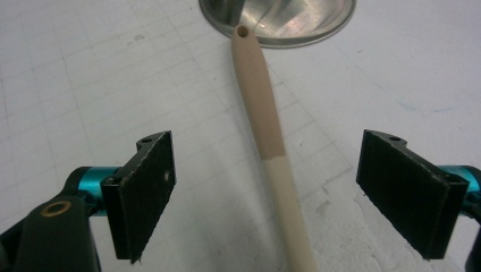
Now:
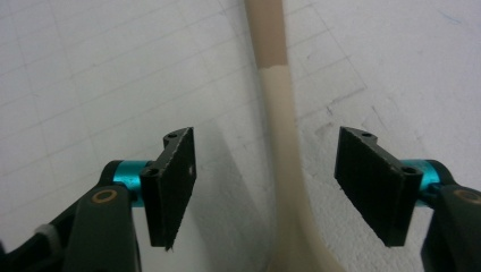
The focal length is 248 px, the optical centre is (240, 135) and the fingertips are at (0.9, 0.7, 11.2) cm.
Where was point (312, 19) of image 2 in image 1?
[300, 113]
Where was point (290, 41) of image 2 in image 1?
[285, 132]
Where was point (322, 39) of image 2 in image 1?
[310, 128]
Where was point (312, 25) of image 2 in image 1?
[301, 118]
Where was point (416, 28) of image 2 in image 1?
[383, 115]
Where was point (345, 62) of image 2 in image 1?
[332, 147]
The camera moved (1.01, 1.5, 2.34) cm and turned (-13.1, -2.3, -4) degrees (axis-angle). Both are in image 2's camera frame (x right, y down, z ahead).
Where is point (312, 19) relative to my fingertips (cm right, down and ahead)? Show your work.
Match in image 1: (300, 113)
Lens distortion: small
With the camera's turn undone = (300, 113) rotated by (13.1, 2.3, 4) degrees = (317, 58)
Disparity in y = 58 − 19 = 39 px
Pixels from centre = 58 − 135 = -77 px
Depth = (focal length × move down − pixels from centre × move ahead) / disparity = (248 × 1.5 − (-77) × 2.34) / 39 = (372 − (-180.18)) / 39 = 552.18 / 39 = 14.2 cm
Right of the camera = (x − centre x) × depth / focal length = (312 − 240) × 14.2 / 248 = 4.1 cm
Down from the camera = (y − centre y) × depth / focal length = (19 − 135) × 14.2 / 248 = -6.6 cm
From the fingertips = (right, down, depth) − fingertips = (4.1, -6.6, 14.2) − (0.9, 0.7, 11.2) = (3.2, -7.3, 3.0) cm
Between the fingers? no
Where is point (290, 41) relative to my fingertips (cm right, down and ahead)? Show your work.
Match in image 1: (285, 132)
Lens distortion: small
With the camera's turn undone = (285, 132) rotated by (13.1, 2.3, 4) degrees = (299, 78)
Disparity in y = 78 − 41 = 37 px
Pixels from centre = 78 − 135 = -57 px
Depth = (focal length × move down − pixels from centre × move ahead) / disparity = (248 × 1.5 − (-57) × 2.34) / 37 = (372 − (-133.38)) / 37 = 505.38 / 37 = 13.7 cm
Right of the camera = (x − centre x) × depth / focal length = (290 − 240) × 13.7 / 248 = 2.8 cm
Down from the camera = (y − centre y) × depth / focal length = (41 − 135) × 13.7 / 248 = -5.2 cm
From the fingertips = (right, down, depth) − fingertips = (2.8, -5.2, 13.7) − (0.9, 0.7, 11.2) = (1.9, -5.9, 2.5) cm
Between the fingers? no
